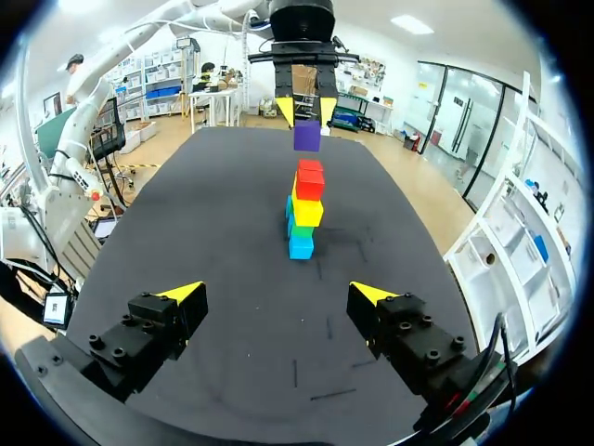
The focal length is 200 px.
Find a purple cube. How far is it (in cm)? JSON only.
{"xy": [308, 137], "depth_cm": 20.9}
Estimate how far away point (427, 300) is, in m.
0.242
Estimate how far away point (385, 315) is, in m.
0.061
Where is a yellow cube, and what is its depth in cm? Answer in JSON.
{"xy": [308, 211], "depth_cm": 25.0}
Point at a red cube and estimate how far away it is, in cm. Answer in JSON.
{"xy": [310, 185], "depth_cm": 24.1}
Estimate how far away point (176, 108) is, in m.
3.322
